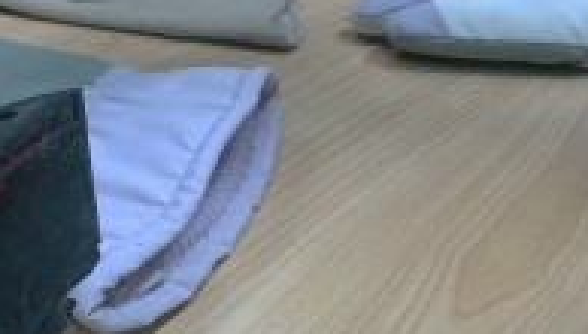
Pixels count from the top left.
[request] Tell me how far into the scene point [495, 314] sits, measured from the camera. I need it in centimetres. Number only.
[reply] 18.2
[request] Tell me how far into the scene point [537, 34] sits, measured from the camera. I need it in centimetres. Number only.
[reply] 30.7
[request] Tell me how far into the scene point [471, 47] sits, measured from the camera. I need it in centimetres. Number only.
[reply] 31.1
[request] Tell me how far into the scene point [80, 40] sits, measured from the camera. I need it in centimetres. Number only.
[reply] 32.8
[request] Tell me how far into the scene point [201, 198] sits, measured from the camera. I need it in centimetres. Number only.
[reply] 18.1
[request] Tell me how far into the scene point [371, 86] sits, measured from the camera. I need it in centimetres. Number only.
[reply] 30.1
